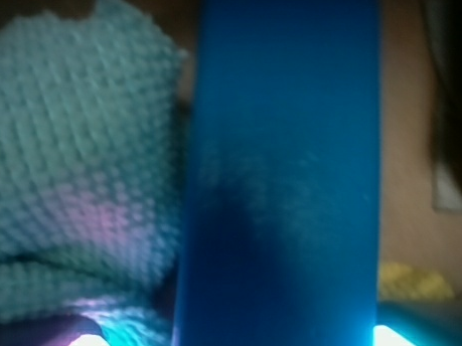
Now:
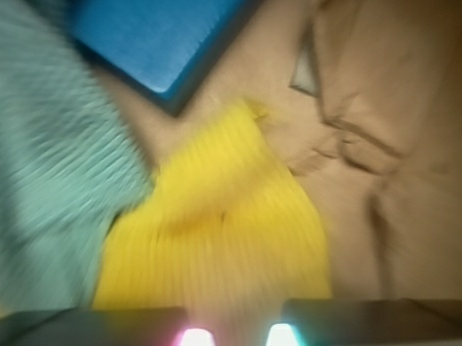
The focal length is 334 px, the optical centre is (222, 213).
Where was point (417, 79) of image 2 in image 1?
out of view
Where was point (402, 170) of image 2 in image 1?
out of view
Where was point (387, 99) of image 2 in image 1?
out of view
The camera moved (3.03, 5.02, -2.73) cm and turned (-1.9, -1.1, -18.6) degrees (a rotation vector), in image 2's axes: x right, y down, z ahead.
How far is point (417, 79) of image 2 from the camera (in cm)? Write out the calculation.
Same point in image 1: out of view, so can't triangulate
Depth ≈ 8.9 cm
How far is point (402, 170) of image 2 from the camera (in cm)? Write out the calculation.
Same point in image 1: out of view, so can't triangulate
Depth ≈ 9.2 cm
